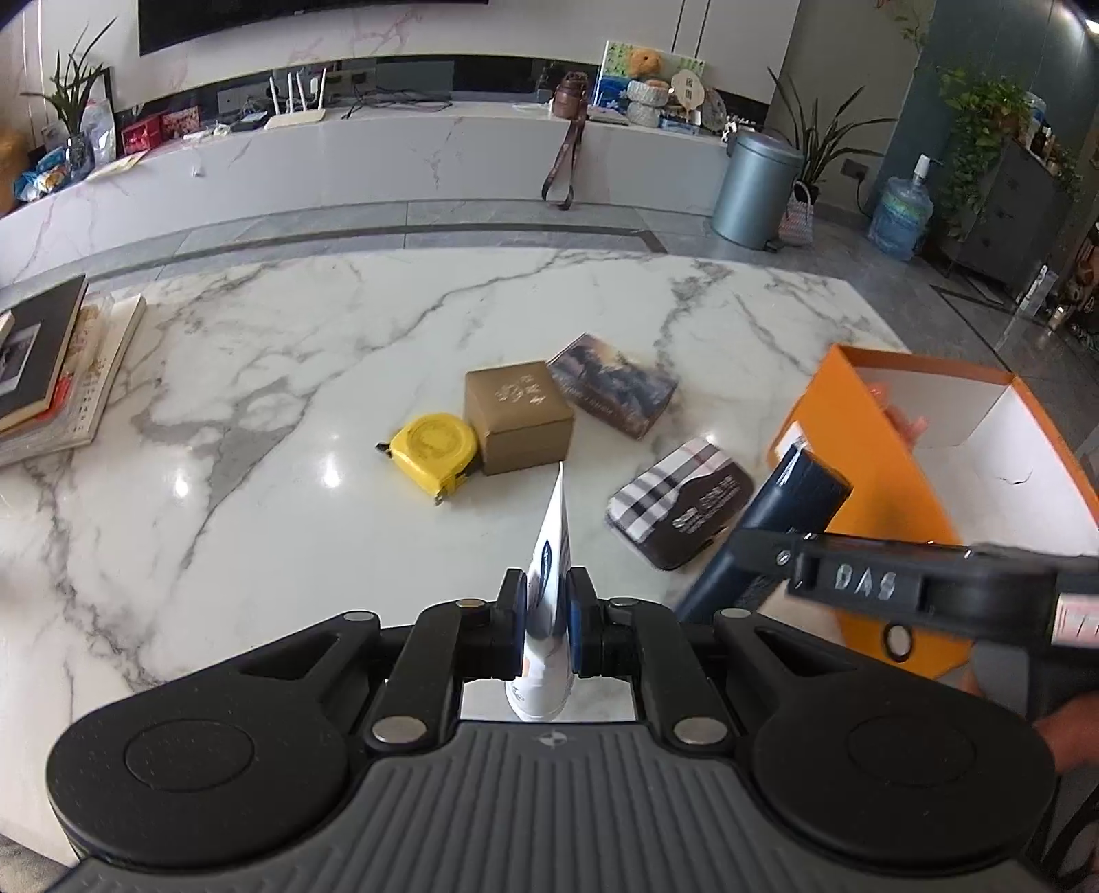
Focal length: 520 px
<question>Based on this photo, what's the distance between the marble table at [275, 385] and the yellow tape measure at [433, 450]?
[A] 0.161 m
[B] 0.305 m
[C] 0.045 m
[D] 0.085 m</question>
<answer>[A]</answer>
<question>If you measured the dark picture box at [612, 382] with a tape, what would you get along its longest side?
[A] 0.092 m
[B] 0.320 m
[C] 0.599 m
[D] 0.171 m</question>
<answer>[A]</answer>
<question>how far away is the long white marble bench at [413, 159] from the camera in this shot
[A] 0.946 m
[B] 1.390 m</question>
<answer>[B]</answer>
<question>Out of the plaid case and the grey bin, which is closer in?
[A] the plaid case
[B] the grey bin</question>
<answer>[A]</answer>
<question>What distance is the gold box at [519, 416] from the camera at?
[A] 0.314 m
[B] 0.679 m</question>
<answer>[A]</answer>
